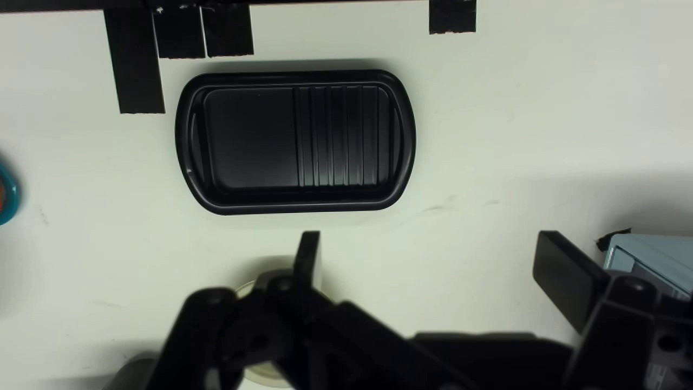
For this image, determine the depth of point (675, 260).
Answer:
395 mm.
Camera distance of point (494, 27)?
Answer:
416 mm.
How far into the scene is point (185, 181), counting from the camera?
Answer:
436 mm.
